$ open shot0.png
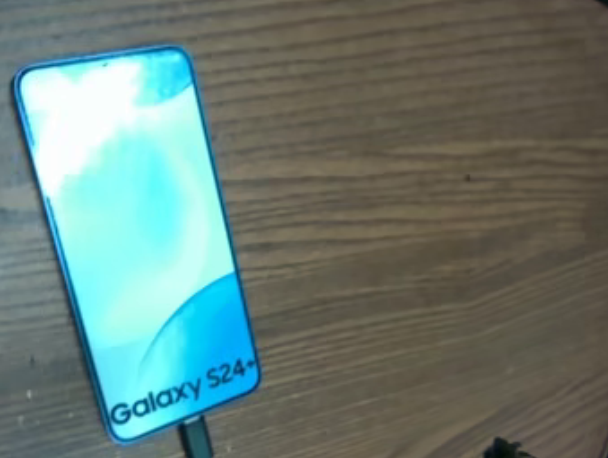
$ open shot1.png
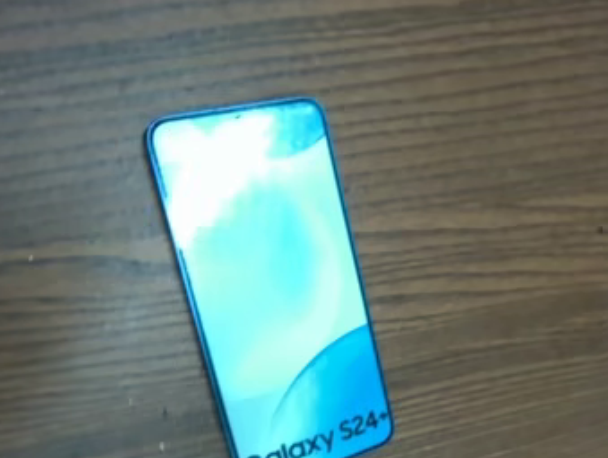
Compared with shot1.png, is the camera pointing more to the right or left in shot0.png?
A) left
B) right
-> B
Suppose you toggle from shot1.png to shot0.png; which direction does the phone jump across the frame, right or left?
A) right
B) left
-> B
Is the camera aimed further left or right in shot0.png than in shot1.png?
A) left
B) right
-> B
